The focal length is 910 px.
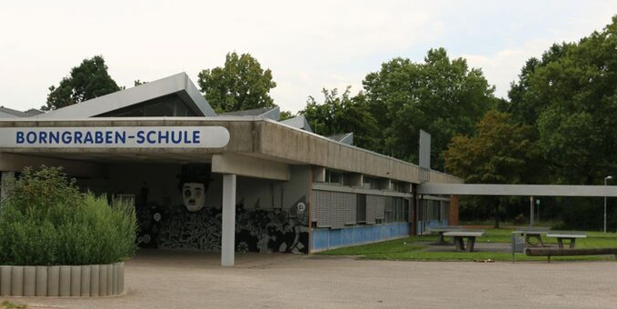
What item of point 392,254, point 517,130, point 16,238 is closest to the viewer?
point 16,238

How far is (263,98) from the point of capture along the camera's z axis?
65017 millimetres

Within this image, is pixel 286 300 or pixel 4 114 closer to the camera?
pixel 286 300

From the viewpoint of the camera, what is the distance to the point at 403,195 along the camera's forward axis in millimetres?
47457

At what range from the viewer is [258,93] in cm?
6457

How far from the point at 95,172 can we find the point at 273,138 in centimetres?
866

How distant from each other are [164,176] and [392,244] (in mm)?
11667

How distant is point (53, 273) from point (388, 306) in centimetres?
566

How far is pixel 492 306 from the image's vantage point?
51.3ft

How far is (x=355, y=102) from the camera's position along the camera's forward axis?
225 ft

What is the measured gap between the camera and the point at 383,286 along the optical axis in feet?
62.8

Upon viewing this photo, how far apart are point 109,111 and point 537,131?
51829 millimetres

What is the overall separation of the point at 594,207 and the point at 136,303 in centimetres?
6029

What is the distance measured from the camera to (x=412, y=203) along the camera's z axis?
5076cm

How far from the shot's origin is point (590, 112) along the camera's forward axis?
66.6 meters

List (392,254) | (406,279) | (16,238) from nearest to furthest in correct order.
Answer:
(16,238), (406,279), (392,254)

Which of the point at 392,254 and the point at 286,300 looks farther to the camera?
the point at 392,254

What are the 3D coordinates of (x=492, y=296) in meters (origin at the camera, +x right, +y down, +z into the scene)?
(3.47, 2.69, 17.41)

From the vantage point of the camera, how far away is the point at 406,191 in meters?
49.1

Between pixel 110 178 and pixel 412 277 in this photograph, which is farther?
pixel 110 178

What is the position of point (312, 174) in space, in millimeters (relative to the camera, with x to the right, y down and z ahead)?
(117, 665, 29774)

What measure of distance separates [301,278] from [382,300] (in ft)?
15.3

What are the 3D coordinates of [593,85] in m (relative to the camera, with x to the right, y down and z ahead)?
(20.49, -4.93, 65.94)
